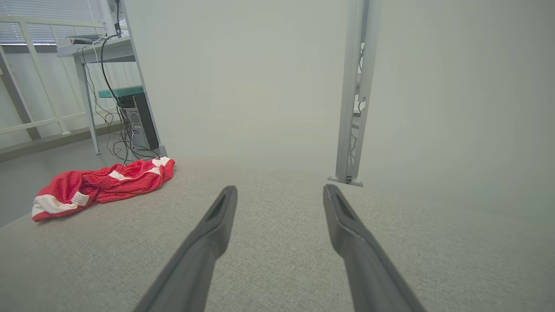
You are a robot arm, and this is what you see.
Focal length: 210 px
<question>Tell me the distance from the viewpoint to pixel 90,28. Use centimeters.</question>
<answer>215.6 cm.</answer>
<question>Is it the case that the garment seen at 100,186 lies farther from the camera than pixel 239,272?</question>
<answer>Yes.</answer>
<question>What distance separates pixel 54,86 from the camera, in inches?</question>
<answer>76.9 in.</answer>
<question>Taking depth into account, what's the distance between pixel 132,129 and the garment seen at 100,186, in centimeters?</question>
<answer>167.1 cm.</answer>
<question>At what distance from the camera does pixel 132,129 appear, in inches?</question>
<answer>69.2 in.</answer>
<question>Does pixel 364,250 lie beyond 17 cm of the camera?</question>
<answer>No.</answer>
